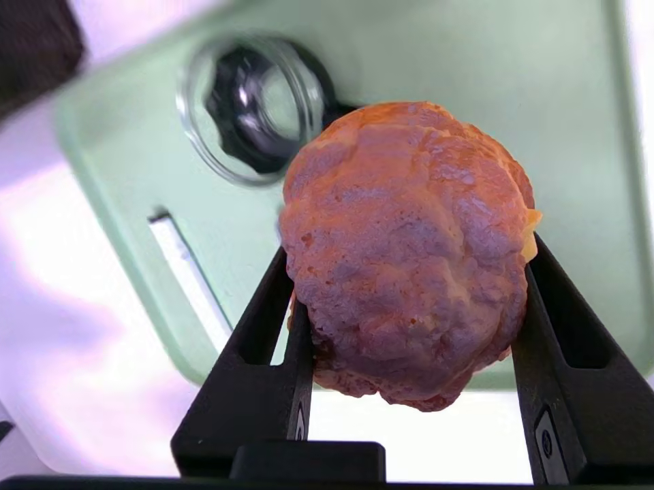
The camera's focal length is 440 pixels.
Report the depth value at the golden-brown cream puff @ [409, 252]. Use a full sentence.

The estimated depth of the golden-brown cream puff @ [409, 252] from the camera is 9.2 cm.

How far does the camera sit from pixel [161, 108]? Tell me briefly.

Pixel [161, 108] lies at roughly 32.3 cm from the camera.

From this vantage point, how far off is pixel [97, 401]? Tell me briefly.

The picture puts pixel [97, 401] at a depth of 54.4 cm.

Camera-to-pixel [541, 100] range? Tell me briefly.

Pixel [541, 100] appears at a camera distance of 20.9 cm.

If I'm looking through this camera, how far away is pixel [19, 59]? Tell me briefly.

The camera sees pixel [19, 59] at a depth of 27.4 cm.

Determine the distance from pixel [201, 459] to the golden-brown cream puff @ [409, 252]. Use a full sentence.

The direct distance between pixel [201, 459] and the golden-brown cream puff @ [409, 252] works out to 5.3 cm.

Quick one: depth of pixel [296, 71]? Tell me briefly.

The camera sees pixel [296, 71] at a depth of 21.3 cm.

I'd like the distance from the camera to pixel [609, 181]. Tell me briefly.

Pixel [609, 181] lies at roughly 20.7 cm from the camera.

